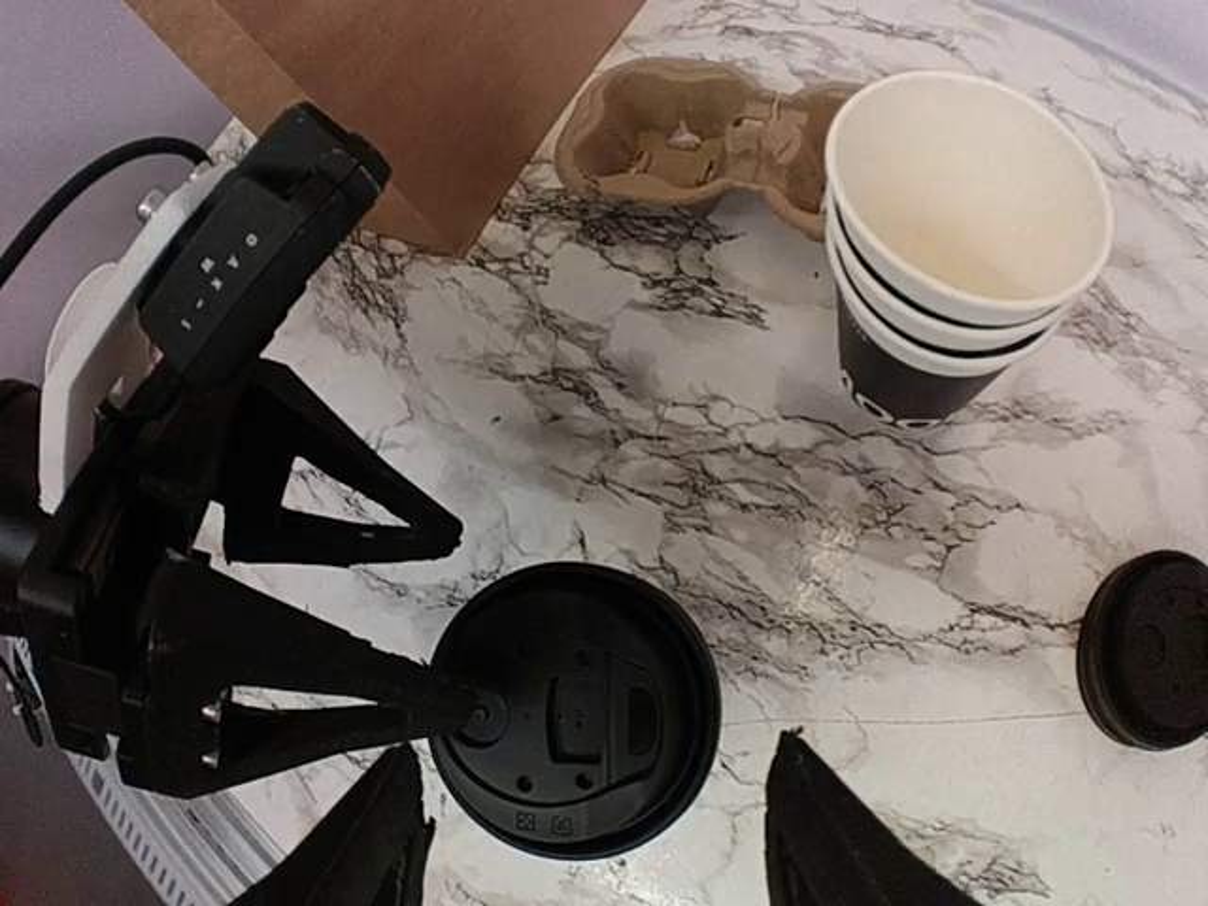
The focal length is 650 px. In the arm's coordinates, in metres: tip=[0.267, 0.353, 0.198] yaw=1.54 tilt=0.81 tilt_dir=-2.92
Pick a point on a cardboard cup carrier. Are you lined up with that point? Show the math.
Cardboard cup carrier: pixel (699, 125)
Spot straight below the gripper: (662, 730)
Gap right in the picture: about 0.023 m
Gap up in the picture: about 0.303 m
Picture right, in the arm's axes = (cos(yaw), sin(yaw)) = (cos(1.54), sin(1.54)) = (0.031, 1.000)
Picture up, in the arm's axes = (-sin(yaw), cos(yaw)) = (-1.000, 0.031)
Move = gap right * picture right + gap up * picture up = 0.023 * (0.031, 1.000) + 0.303 * (-1.000, 0.031) = (-0.302, 0.032) m
Target = tip + move = (0.267, 0.353) + (-0.302, 0.032) = (-0.035, 0.385) m
Length of the move = sqrt((-0.302)^2 + 0.032^2) = 0.304 m
Lined up (within 0.02 m)? 0.304 >= 0.02, so no
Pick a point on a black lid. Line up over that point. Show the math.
Black lid: pixel (576, 708)
Spot straight below the gripper: (662, 730)
Gap right in the picture: about -0.023 m
Gap up in the picture: about 0.006 m
Picture right, in the arm's axes = (cos(yaw), sin(yaw)) = (cos(1.54), sin(1.54)) = (0.031, 1.000)
Picture up, in the arm's axes = (-sin(yaw), cos(yaw)) = (-1.000, 0.031)
Move = gap right * picture right + gap up * picture up = -0.023 * (0.031, 1.000) + 0.006 * (-1.000, 0.031) = (-0.007, -0.023) m
Target = tip + move = (0.267, 0.353) + (-0.007, -0.023) = (0.260, 0.330) m
Length of the move = sqrt((-0.007)^2 + (-0.023)^2) = 0.024 m
Lined up already (within 0.02 m)? 0.024 >= 0.02, so no
